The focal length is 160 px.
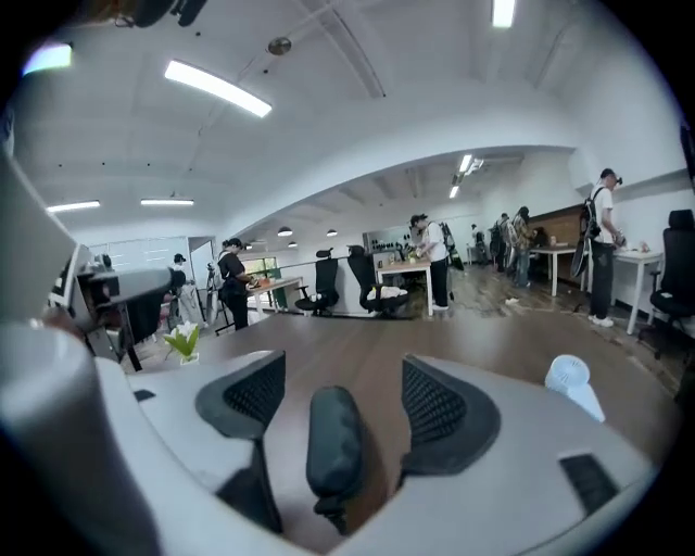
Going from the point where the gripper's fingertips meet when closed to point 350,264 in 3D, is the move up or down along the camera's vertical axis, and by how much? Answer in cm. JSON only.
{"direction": "up", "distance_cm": 17.3}

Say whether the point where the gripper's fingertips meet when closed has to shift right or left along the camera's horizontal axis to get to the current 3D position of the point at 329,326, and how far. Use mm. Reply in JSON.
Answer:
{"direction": "left", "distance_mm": 51}

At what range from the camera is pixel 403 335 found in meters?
0.45

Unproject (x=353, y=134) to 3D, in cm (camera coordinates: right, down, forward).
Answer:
(13.5, -216.7, 206.9)

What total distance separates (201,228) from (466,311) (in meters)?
6.45

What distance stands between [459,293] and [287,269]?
134.72 inches

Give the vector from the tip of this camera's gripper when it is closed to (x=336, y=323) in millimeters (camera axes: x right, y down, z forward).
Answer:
(-27, 137, 520)

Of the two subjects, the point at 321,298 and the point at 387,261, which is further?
the point at 387,261

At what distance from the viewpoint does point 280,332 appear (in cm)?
59.0

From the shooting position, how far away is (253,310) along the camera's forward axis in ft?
13.54

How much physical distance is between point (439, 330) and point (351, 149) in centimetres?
270.4

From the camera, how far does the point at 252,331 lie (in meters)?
0.62

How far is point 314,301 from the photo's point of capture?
2.30 metres

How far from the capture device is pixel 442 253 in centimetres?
221.4

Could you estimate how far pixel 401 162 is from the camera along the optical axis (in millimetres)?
1882

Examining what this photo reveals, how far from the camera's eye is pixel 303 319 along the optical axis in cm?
71.0

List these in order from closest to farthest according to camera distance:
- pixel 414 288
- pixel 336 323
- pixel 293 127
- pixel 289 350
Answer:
pixel 289 350, pixel 336 323, pixel 293 127, pixel 414 288

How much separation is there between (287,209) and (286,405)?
340.8 cm

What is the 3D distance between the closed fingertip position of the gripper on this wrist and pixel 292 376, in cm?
30.8

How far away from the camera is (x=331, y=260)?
7.933ft

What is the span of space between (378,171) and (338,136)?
977mm

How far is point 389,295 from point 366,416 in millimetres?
1777

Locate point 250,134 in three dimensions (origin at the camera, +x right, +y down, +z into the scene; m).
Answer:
(-1.805, -2.691, 2.296)

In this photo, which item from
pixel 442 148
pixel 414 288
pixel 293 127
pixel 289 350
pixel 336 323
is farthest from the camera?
pixel 414 288

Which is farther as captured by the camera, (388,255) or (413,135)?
(388,255)

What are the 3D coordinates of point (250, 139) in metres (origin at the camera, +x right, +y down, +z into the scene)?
(-1.880, -2.695, 2.441)

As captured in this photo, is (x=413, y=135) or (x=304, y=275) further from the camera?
(x=304, y=275)
